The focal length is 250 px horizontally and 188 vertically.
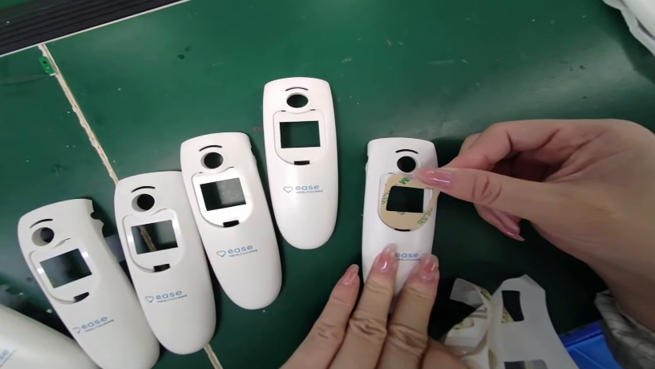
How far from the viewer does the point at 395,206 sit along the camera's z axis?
0.554 ft

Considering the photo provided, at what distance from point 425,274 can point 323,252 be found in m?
0.058

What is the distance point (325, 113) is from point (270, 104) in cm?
3.4

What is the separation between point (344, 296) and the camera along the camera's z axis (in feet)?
0.457

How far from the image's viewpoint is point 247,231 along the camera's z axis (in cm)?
14.7

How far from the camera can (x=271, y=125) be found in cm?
14.0

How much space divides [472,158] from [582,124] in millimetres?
45

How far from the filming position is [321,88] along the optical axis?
0.465ft

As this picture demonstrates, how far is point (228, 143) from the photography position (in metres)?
0.141

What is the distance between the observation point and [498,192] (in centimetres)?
11.0

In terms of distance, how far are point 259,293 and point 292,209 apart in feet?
0.216

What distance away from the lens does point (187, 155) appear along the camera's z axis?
140mm

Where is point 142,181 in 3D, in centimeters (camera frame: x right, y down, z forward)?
(-10.6, -0.3, 14.0)

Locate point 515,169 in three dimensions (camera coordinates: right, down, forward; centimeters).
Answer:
(10.4, -1.2, 14.3)

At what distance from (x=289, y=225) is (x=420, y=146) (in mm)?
100

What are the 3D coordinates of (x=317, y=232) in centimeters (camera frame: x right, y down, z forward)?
(-0.6, 3.7, 15.6)

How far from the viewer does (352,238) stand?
169 millimetres

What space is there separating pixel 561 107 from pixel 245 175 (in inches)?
8.38
